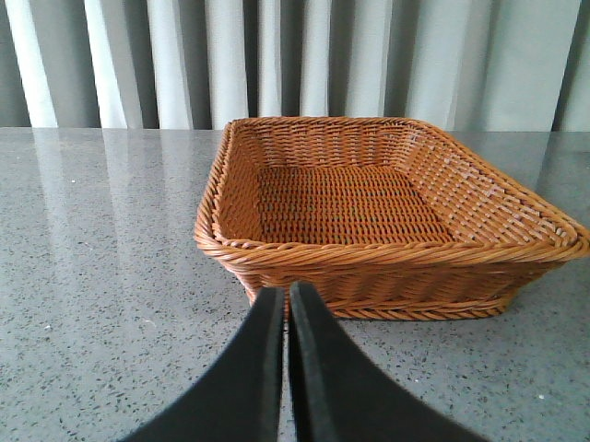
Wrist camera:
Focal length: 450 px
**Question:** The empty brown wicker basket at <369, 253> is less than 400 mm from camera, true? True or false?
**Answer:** True.

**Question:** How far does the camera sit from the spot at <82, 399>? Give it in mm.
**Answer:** The camera is 246 mm from the spot at <82, 399>.

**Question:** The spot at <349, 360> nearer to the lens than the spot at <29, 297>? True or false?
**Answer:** True.

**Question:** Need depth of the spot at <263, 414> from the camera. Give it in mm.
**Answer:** Somewhere near 63 mm.

